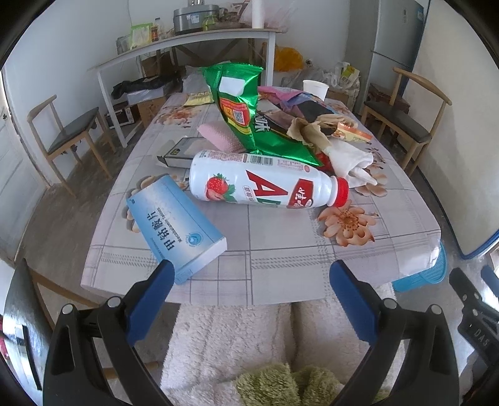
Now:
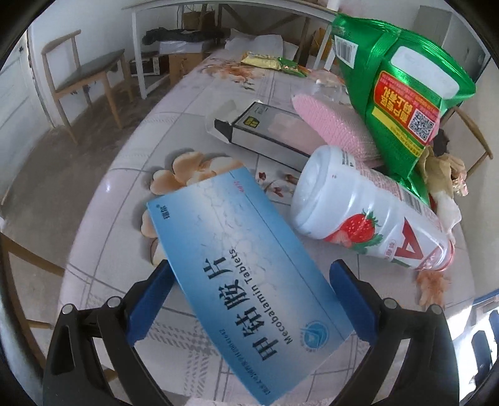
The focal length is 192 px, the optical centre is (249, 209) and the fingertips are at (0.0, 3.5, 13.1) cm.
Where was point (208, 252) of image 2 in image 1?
[149, 210]
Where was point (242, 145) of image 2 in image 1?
[175, 166]
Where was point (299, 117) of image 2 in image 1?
[205, 139]
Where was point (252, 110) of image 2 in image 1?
[178, 144]
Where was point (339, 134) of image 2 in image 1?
[219, 140]
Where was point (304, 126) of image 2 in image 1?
[207, 143]
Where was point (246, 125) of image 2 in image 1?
[171, 154]
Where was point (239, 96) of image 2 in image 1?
[179, 135]
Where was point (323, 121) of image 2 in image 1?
[212, 136]
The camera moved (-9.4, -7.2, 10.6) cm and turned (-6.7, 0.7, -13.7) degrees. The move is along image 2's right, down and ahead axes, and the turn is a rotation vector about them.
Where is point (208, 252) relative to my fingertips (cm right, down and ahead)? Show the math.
Match in image 1: (149, 210)
Lens distortion: too large to triangulate
Depth ≈ 9.3 cm
Right of the camera = (x - centre x) × depth / focal length = (208 - 249) × 9.3 / 192 = -2.0 cm
Down from the camera = (y - centre y) × depth / focal length = (252 - 209) × 9.3 / 192 = 2.1 cm
From the fingertips = (right, down, depth) - fingertips = (-2.0, 2.1, 9.3) - (0.0, 3.5, 13.1) = (-2.0, -1.4, -3.8) cm
Between the fingers? no
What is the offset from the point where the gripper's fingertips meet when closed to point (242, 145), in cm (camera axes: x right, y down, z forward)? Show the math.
Match in image 1: (175, 166)
Lens distortion: too large to triangulate
Depth ≈ 16.5 cm
Right of the camera ≈ -0.6 cm
Down from the camera ≈ -5.7 cm
From the fingertips = (right, down, depth) - fingertips = (-0.6, -5.7, 16.5) - (0.0, 3.5, 13.1) = (-0.6, -9.2, 3.4) cm
Between the fingers? no
